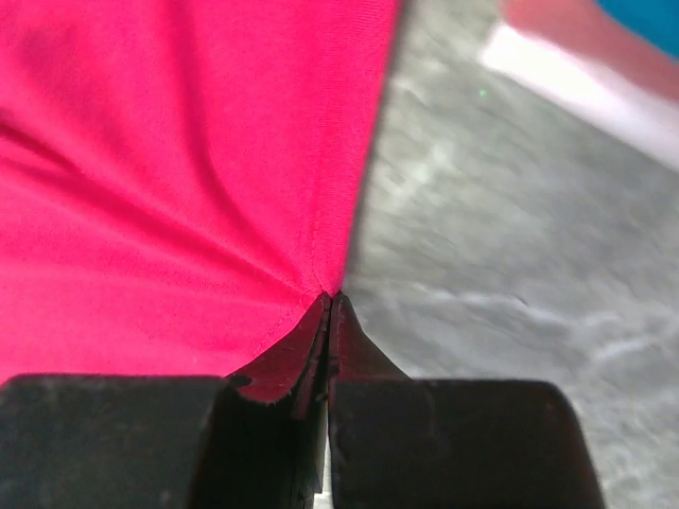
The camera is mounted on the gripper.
The spot at 5,216 has a depth from the camera of 15.0 centimeters.
From the lens, the spot at 457,224 is about 13.2 centimeters away.
The spot at 381,124 has a depth from the camera of 12.0 centimeters.
Measured in 3D, the distance from the spot at 303,298 to the spot at 457,224 is 5.9 centimeters.
Measured in 3D, the distance from the spot at 381,124 to the spot at 612,388 is 13.0 centimeters.
Between the spot at 5,216 and the spot at 637,452, the distance is 26.2 centimeters.
